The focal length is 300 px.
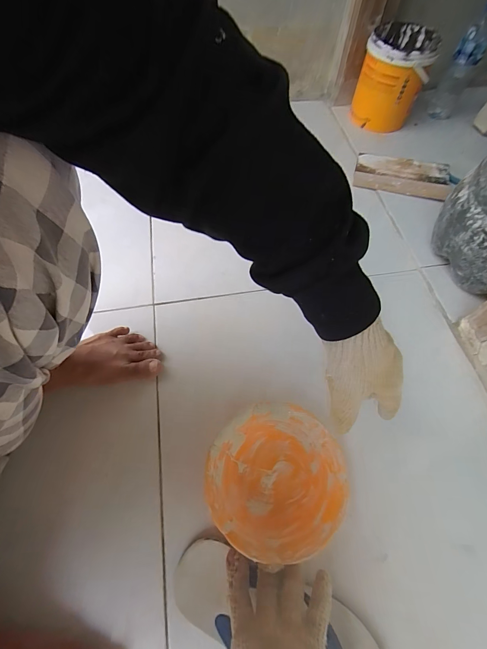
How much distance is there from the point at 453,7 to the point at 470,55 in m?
0.260

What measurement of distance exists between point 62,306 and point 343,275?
0.637 feet

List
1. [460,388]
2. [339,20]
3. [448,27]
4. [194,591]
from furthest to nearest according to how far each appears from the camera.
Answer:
[448,27] → [339,20] → [460,388] → [194,591]

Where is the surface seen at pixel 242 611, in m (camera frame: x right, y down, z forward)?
(-0.001, 0.289, 0.303)

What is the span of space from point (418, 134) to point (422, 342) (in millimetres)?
542

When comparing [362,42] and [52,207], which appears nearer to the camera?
[52,207]

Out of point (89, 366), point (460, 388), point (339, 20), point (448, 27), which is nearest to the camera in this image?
point (89, 366)

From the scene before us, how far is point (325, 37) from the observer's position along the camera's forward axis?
0.727 metres

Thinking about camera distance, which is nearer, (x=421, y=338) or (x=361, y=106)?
(x=421, y=338)

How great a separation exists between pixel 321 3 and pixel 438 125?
1.287 ft

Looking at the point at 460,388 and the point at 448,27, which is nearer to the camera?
the point at 460,388

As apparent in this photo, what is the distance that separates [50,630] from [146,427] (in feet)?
1.106

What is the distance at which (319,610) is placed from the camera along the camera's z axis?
0.975 ft

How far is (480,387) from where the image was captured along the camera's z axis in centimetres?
49.3

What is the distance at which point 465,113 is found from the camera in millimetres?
787

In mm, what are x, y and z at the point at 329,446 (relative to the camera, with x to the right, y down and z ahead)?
(108, 153, 377)

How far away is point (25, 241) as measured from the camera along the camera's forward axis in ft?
0.533

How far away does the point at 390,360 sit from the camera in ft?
0.848

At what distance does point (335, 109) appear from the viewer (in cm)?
81.8

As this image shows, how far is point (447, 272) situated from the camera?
21.80 inches

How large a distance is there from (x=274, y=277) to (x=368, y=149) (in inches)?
27.34

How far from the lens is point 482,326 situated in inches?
17.86

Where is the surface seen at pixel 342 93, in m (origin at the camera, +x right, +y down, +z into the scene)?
(0.258, -0.605, 0.788)
